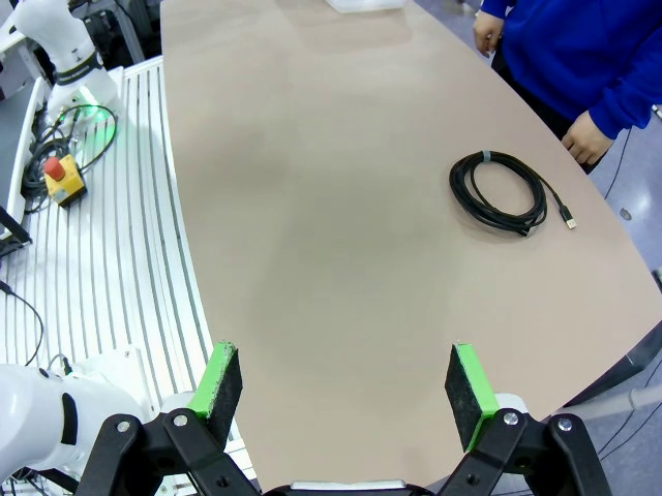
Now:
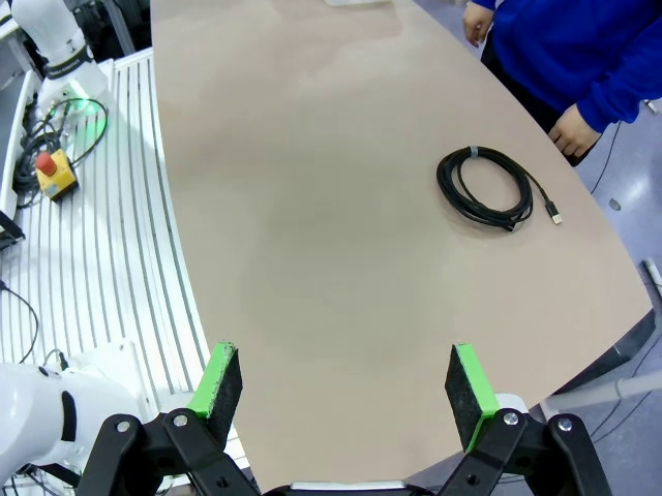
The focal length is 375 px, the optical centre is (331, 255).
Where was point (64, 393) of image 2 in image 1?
[65, 394]
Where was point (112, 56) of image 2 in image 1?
[122, 64]
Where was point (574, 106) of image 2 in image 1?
[586, 113]
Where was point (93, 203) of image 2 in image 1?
[102, 208]
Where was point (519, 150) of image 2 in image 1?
[532, 155]
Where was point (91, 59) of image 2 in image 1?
[101, 66]
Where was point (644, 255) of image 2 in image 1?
[656, 265]
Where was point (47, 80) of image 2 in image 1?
[56, 86]
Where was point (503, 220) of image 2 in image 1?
[517, 224]
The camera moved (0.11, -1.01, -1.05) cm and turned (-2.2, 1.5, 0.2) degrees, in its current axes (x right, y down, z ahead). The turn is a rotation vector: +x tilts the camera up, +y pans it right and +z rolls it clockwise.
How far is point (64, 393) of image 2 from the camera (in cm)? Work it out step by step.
In image 1: (65, 394)
Lens distortion: too large to triangulate
Depth: about 32.4 cm
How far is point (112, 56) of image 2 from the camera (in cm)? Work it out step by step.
In image 1: (122, 64)
Lens distortion: too large to triangulate
Depth: about 174.8 cm
